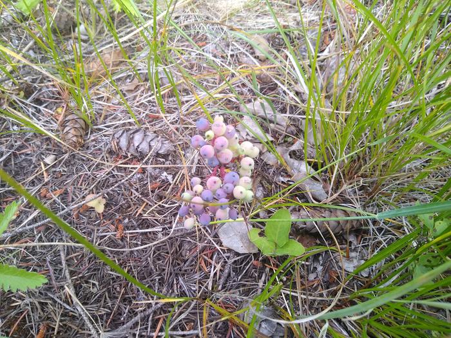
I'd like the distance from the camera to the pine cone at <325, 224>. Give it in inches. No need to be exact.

Its depth is about 14 in.

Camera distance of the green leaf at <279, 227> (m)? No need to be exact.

Estimated at 0.32 m.

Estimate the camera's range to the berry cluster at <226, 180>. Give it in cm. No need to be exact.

It's about 29 cm away.

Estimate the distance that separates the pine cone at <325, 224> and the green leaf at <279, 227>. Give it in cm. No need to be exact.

The distance is about 6 cm.

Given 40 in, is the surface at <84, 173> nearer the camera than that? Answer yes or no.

yes

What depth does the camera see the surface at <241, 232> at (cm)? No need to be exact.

I'd say 36 cm.

